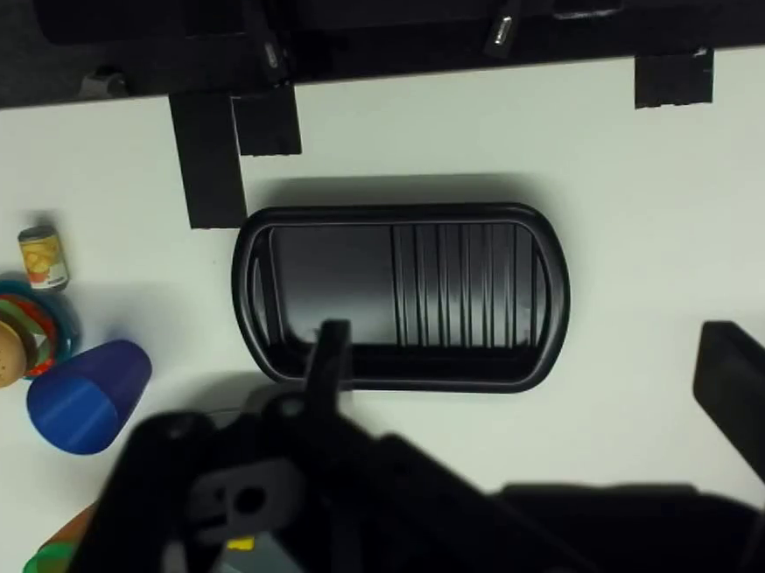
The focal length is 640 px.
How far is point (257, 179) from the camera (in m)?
0.508
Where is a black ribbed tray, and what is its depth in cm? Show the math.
Location: (326, 280)
Opposite edges: (232, 297), (570, 297)
Apparent size = 570 - 232 = 338 px
Actual size ~ 26.3 cm
Distance from the camera = focal length * actual size / apparent size = 640 * 26.3 / 338 = 49.8 cm
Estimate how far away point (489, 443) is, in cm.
55.4
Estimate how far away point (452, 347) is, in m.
0.525
